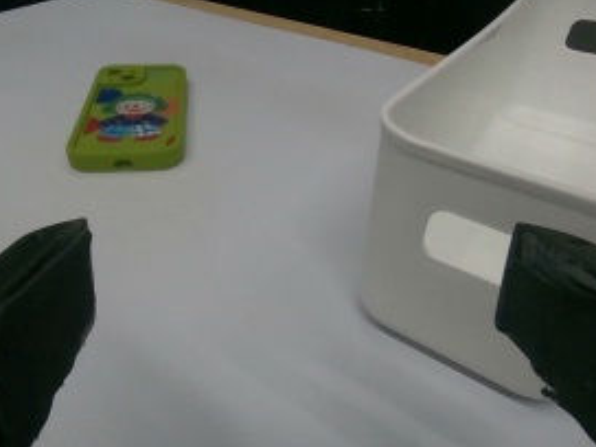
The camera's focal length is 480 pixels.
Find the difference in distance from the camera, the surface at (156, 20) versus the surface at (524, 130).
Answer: approx. 17.6 centimeters
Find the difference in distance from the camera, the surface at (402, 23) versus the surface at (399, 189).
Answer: approx. 185.4 centimeters
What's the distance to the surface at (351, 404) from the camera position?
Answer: approx. 18.4 centimeters
